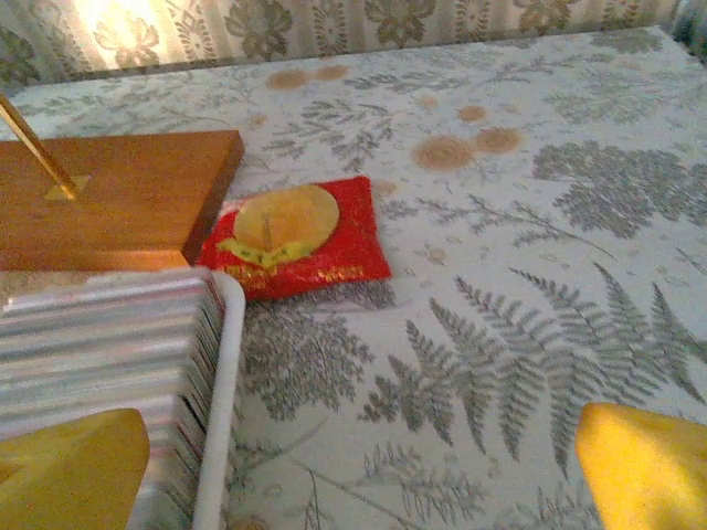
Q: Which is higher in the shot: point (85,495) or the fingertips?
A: the fingertips
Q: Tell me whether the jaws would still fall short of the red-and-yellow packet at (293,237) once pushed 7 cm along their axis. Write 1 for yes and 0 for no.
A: 1
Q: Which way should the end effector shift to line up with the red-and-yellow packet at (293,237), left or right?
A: left
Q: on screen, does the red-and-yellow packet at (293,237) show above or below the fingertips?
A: above
